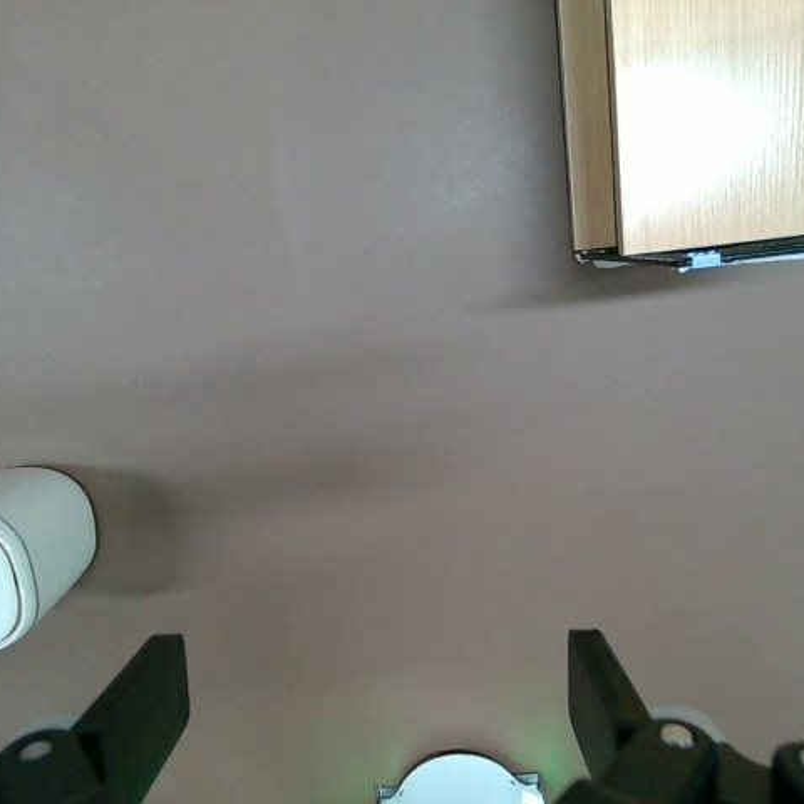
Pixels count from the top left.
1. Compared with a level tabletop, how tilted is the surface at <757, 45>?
3°
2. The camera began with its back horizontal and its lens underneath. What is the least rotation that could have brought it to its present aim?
13°
